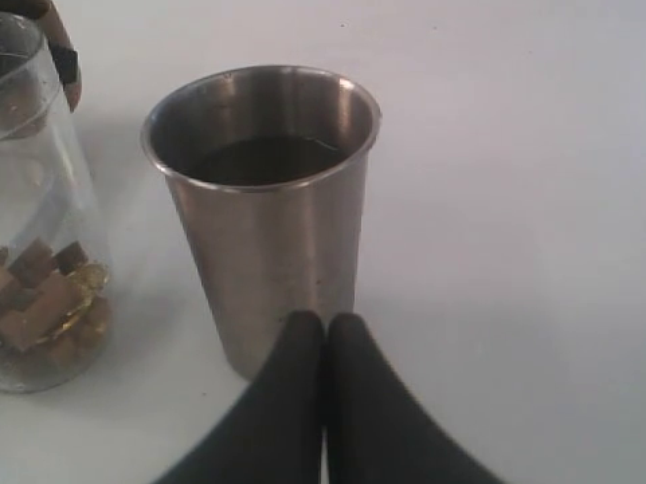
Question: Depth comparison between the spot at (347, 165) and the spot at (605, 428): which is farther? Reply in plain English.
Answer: Farther: the spot at (605, 428)

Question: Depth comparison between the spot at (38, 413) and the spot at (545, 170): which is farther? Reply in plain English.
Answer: Farther: the spot at (545, 170)

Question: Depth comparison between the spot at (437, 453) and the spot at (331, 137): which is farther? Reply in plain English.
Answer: Farther: the spot at (331, 137)

